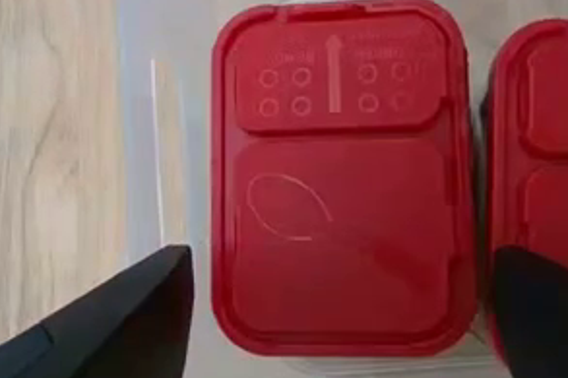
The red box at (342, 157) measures 45 mm across.
